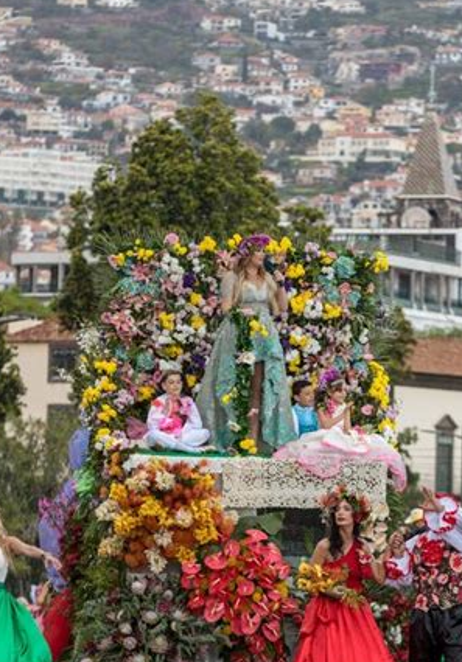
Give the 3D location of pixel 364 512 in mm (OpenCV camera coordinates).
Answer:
(872, 1181, 21997)

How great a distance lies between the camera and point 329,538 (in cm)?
2175

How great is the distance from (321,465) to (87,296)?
1805 inches

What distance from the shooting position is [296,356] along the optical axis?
84.0 ft

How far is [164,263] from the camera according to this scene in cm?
2573

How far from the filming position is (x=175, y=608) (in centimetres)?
2371

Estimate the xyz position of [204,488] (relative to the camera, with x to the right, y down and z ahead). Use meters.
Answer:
(-0.19, 1.11, 23.78)

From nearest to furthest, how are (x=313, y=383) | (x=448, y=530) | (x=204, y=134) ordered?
1. (x=448, y=530)
2. (x=313, y=383)
3. (x=204, y=134)

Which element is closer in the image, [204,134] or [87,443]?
[87,443]

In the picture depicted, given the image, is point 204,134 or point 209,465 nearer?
point 209,465

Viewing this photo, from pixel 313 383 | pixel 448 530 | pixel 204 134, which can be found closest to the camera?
pixel 448 530

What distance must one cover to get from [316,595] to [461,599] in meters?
0.96

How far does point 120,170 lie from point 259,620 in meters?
52.5

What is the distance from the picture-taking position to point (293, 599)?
23.8 meters

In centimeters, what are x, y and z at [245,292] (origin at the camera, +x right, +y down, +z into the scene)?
(10, -28, 2512)

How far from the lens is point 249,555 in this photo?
23.7 meters

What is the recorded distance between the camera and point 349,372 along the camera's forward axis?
25.6 meters

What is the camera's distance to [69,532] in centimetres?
2506

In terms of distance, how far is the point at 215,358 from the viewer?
82.0 ft

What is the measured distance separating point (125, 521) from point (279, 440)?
5.04 feet

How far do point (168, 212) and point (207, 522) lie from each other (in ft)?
163

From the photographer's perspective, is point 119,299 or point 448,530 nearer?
point 448,530

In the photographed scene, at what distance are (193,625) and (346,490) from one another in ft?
7.14
